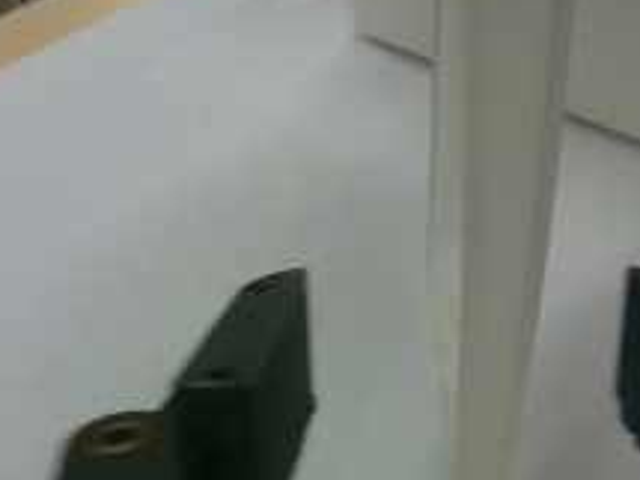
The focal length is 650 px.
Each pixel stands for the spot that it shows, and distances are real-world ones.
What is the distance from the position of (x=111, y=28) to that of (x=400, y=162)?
0.666 feet

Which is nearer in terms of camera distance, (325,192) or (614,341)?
(614,341)

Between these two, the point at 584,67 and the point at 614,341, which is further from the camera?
the point at 584,67

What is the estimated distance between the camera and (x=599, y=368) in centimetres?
20.2

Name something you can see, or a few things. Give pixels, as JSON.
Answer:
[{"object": "case", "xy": [492, 213]}]

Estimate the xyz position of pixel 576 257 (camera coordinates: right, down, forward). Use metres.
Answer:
(0.097, 0.007, 0.235)

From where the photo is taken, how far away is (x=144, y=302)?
246 millimetres

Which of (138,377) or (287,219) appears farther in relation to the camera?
(287,219)

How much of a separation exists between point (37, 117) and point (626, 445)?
29.8 centimetres

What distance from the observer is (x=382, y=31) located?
335mm

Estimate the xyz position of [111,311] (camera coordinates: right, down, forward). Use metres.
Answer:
(-0.074, 0.026, 0.245)

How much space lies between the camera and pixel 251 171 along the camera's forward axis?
290 mm

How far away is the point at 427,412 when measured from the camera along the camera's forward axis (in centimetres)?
20.0

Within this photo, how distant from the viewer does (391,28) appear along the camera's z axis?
32.9cm

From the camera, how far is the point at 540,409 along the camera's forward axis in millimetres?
195

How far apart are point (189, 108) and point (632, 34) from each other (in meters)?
0.203

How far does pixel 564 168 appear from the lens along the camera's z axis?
0.880ft

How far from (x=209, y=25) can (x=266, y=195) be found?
15.0cm
